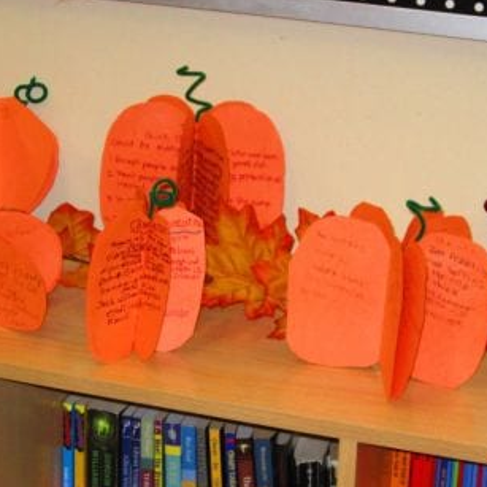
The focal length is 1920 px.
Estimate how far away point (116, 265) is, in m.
2.204
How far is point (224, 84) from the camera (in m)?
2.398
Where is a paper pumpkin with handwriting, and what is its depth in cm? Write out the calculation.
Location: (194, 159)
Endpoints: (102, 153), (284, 165)
Size in the image = sqrt((284 - 102)^2 + (165 - 153)^2) = 182 px
True size: about 22.6 cm
Distance from the camera = focal length * true size / size in the image = 1920 * 22.6 / 182 = 238.4 cm
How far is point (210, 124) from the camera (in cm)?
234.2
